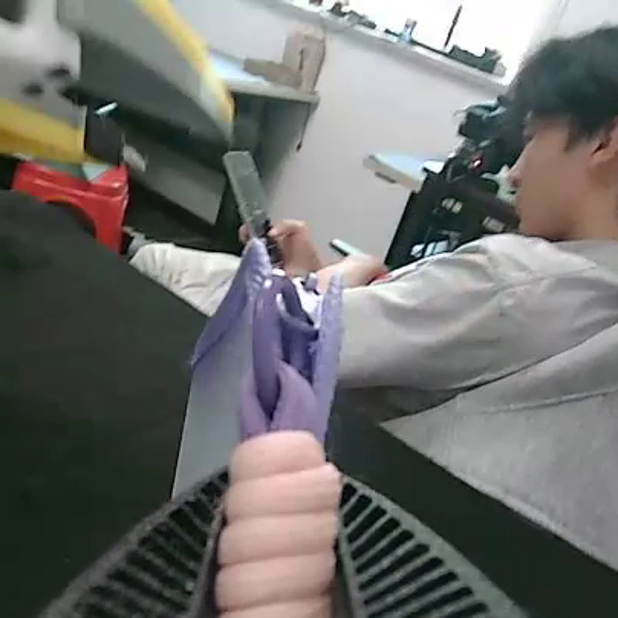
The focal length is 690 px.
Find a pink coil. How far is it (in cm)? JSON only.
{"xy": [274, 577], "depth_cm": 10.2}
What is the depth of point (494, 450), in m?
0.623
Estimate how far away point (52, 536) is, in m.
0.362
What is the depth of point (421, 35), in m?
2.260
